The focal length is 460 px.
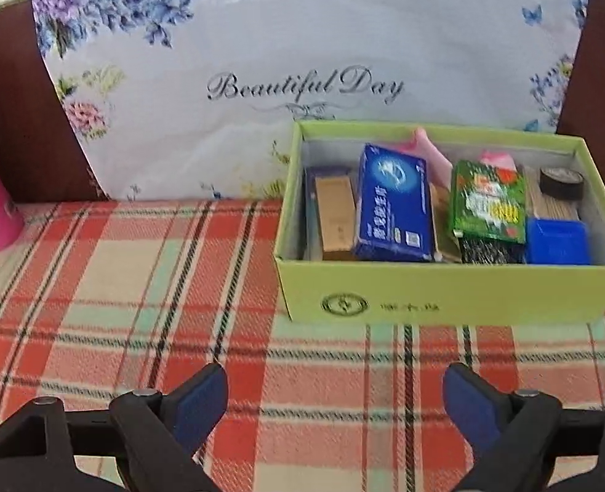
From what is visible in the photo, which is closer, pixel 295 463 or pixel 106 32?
pixel 295 463

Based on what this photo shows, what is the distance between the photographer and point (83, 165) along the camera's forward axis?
0.470 meters

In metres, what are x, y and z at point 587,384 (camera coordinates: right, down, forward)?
(0.239, 0.116, 0.319)

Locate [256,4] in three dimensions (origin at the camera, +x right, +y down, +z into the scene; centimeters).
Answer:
(-3.9, -19.1, 32.7)

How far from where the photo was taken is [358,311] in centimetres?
35.4

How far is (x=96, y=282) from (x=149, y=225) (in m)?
0.085

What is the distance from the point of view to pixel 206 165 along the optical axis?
0.462m

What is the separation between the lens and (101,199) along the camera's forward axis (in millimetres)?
514

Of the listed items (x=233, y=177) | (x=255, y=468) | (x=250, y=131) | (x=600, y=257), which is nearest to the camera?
(x=255, y=468)

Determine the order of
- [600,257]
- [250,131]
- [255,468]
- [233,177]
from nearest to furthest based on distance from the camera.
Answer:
1. [255,468]
2. [600,257]
3. [250,131]
4. [233,177]

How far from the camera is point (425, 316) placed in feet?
1.170

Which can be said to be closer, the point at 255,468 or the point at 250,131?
the point at 255,468

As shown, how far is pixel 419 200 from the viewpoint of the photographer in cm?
35.2

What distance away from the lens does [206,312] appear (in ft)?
1.278

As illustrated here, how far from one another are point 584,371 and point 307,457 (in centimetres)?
24.3

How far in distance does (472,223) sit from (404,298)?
0.077 m

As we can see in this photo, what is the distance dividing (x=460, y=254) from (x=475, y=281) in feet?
0.115

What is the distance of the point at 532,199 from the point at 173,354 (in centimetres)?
34.0

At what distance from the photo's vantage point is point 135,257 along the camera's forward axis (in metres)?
0.438

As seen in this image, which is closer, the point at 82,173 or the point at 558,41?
the point at 558,41

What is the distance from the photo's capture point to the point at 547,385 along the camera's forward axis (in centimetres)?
32.3

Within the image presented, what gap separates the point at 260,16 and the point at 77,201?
0.325 metres

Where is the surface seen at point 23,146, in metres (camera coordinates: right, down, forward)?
(-0.323, -0.116, 0.449)
